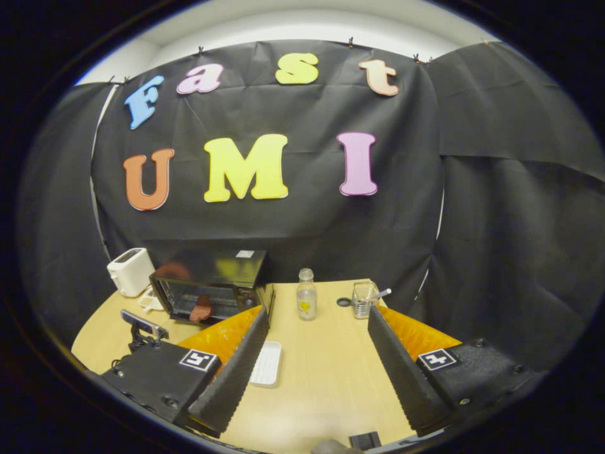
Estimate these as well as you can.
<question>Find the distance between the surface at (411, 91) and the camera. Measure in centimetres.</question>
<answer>68.3 cm</answer>
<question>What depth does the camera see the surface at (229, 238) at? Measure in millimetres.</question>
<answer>823 mm</answer>
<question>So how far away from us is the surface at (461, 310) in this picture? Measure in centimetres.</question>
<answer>61.8 cm</answer>
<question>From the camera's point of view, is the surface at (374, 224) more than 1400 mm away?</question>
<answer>no</answer>
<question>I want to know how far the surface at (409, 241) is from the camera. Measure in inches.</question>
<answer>34.5 in</answer>
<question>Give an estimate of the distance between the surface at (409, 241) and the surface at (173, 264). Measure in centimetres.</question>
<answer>99.3 cm</answer>
